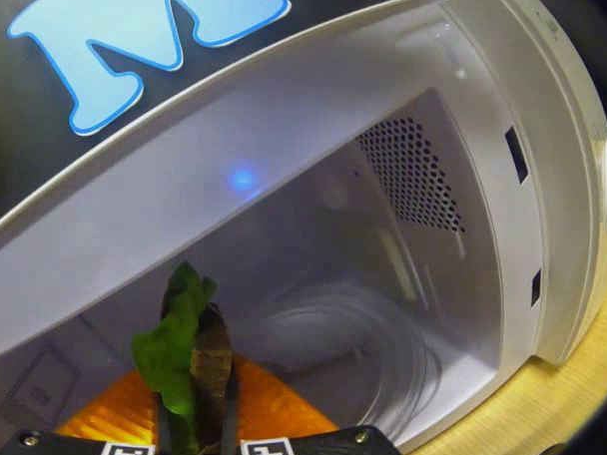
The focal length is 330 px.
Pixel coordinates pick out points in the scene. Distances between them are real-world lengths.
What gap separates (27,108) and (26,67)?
0.249 ft

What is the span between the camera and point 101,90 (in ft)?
1.046

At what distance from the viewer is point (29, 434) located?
4.5 centimetres

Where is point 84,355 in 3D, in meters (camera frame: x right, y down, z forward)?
(-0.213, 0.157, 0.257)

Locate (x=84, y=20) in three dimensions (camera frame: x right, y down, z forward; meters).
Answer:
(-0.264, -0.337, 0.286)

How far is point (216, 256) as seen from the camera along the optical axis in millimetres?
335

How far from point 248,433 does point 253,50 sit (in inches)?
17.34

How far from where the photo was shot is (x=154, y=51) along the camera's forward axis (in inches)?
12.89

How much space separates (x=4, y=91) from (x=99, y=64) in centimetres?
15.3

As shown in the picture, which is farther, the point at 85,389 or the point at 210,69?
the point at 210,69

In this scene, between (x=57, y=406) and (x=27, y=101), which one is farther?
(x=27, y=101)

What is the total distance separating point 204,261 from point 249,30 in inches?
13.61

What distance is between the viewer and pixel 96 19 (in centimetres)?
29.1

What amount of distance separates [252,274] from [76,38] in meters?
0.425

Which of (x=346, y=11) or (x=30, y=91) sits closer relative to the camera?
(x=30, y=91)

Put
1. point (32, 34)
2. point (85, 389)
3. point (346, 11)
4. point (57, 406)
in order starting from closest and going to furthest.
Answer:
point (57, 406) → point (85, 389) → point (32, 34) → point (346, 11)

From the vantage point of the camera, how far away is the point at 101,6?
28.8 centimetres

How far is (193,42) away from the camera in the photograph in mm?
340

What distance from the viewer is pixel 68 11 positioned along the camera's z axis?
0.273 metres

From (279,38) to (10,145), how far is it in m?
0.404

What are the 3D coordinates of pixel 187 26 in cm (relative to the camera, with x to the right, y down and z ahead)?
(-12.5, -30.4, 33.2)

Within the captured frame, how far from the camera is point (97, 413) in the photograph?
7.2cm

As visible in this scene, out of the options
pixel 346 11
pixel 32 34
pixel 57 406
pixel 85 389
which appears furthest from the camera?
pixel 346 11
